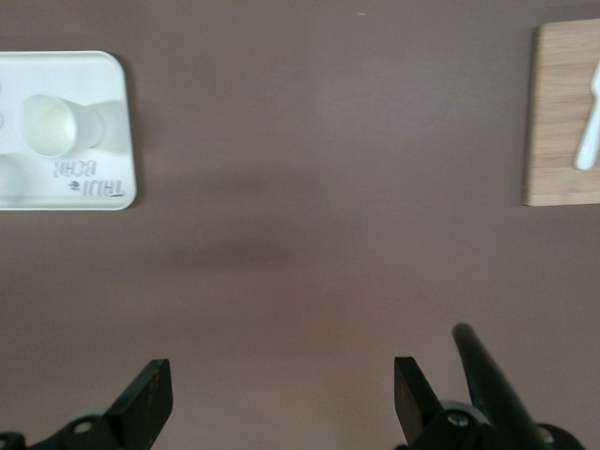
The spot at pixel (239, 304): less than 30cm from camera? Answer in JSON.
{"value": false}

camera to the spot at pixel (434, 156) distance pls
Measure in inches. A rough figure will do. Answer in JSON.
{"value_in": 21}

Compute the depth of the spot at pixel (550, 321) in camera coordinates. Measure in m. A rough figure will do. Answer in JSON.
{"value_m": 0.58}

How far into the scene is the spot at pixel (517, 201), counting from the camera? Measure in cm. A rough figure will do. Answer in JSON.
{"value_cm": 54}

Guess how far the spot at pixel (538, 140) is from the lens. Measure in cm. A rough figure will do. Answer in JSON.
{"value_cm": 51}

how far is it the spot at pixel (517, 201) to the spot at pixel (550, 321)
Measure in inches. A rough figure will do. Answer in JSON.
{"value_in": 8}

